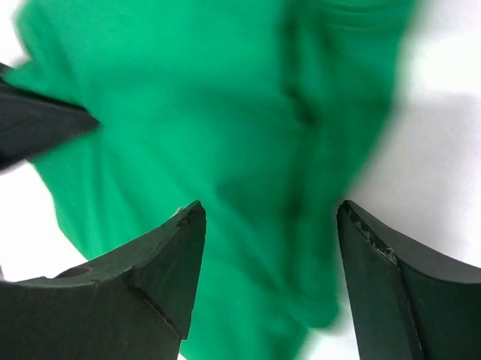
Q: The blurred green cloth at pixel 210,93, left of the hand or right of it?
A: left
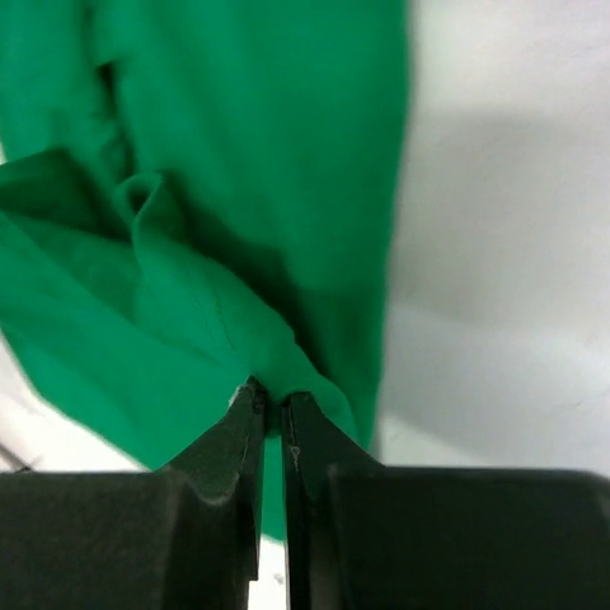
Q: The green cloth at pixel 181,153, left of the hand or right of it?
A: left
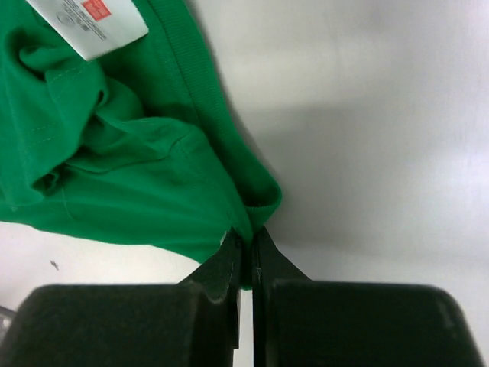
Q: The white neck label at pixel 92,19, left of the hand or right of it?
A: left
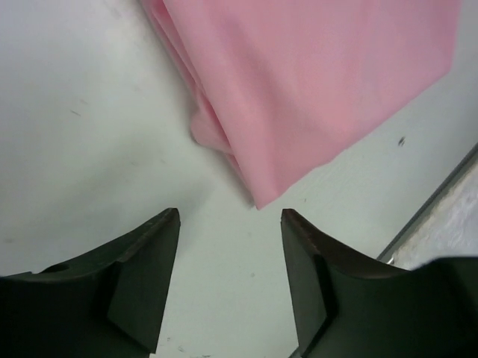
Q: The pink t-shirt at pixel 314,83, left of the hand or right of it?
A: right
